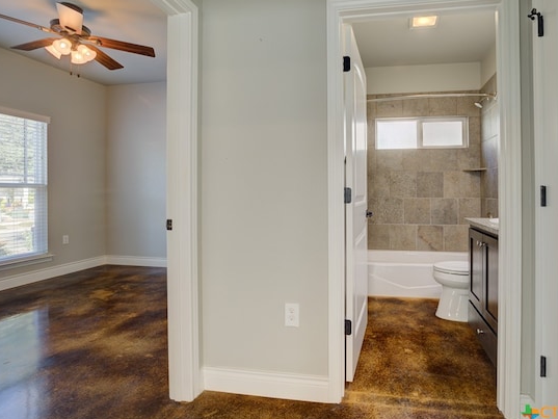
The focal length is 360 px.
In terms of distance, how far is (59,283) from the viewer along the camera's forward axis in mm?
4190

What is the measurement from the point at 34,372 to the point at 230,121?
6.11ft

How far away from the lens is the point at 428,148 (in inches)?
167

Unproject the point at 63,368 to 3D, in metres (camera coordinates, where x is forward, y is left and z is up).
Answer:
(2.12, 1.30, -0.96)

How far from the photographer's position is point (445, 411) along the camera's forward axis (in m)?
1.69

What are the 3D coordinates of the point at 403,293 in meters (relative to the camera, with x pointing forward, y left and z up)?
(3.70, -1.30, -0.88)

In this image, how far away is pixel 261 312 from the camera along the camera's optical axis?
1864mm

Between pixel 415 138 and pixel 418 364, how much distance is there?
2.88 metres

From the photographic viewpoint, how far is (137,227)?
5207mm

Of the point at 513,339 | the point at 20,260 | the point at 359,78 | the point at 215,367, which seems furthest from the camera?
the point at 20,260

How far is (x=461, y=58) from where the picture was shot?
400 cm

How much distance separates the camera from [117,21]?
10.7 feet

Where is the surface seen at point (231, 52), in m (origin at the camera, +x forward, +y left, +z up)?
(1.89, 0.25, 0.83)

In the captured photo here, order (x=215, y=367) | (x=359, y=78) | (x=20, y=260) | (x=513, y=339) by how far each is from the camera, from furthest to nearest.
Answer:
(x=20, y=260) → (x=359, y=78) → (x=215, y=367) → (x=513, y=339)

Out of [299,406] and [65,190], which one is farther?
[65,190]

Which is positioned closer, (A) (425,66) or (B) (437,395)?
(B) (437,395)

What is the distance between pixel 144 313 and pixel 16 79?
3112mm

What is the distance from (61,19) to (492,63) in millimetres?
4053

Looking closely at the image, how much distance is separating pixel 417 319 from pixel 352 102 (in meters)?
1.97

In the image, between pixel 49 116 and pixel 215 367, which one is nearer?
pixel 215 367

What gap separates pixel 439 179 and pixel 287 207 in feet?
9.95

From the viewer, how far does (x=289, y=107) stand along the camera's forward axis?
1818 mm

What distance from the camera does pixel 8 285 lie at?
3.96 metres
